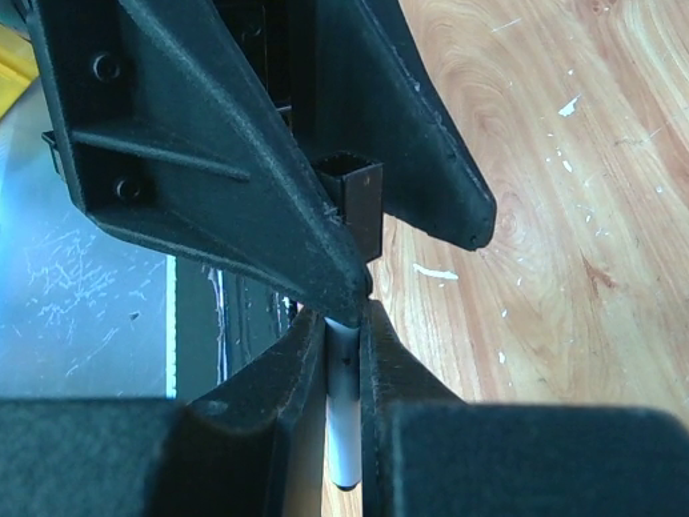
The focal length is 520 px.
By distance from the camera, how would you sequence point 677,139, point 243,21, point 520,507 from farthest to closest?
point 677,139 → point 243,21 → point 520,507

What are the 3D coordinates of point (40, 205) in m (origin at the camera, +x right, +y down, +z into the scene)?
(-0.381, -0.066, 0.664)

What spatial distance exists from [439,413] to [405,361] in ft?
0.211

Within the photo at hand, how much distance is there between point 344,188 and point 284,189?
1.1cm

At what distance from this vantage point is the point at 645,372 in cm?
25.7

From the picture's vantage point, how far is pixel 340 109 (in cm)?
14.5

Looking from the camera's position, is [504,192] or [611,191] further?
[504,192]

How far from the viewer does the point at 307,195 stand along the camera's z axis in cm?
9.9

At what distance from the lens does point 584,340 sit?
27.7 cm

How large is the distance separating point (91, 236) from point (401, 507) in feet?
2.010

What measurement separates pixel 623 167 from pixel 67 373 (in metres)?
0.510

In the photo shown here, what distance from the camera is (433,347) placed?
323mm

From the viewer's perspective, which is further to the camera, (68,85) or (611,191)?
(611,191)

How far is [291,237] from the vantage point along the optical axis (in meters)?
0.103

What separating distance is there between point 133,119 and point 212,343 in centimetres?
31.8

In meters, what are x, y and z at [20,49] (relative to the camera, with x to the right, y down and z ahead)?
(-0.486, -0.314, 0.787)

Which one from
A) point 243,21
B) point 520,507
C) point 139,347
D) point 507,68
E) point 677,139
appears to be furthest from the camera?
point 139,347

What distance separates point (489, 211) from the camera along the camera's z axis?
0.405 ft

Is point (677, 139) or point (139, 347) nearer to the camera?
point (677, 139)

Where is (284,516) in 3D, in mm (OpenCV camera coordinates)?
(-7, 31, 64)

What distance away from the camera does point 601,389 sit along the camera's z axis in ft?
0.871

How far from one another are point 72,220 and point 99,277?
112mm

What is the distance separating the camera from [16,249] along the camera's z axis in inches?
25.86
